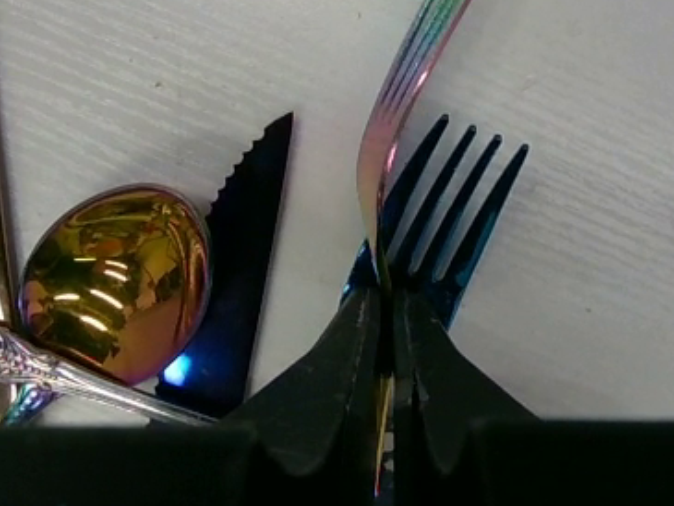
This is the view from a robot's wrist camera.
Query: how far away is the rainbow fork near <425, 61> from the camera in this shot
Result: 13.9 cm
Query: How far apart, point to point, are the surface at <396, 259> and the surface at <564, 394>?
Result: 4.9 cm
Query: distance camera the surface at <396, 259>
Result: 14.9 cm
